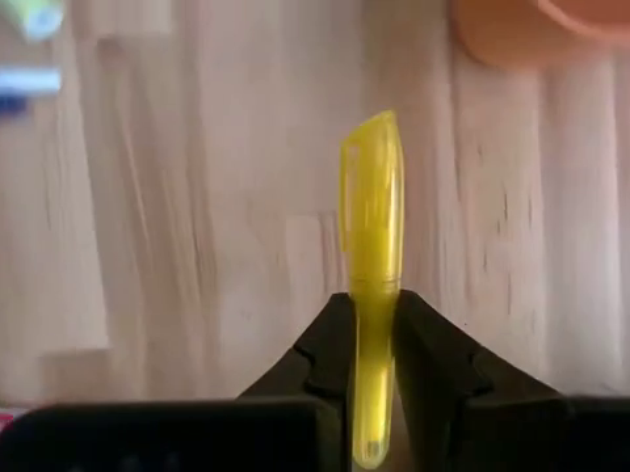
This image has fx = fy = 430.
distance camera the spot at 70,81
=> 7.7 inches
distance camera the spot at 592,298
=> 8.7 inches
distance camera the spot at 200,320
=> 8.1 inches
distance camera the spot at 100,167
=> 7.9 inches
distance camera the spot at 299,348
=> 3.0 inches
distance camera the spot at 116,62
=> 7.8 inches
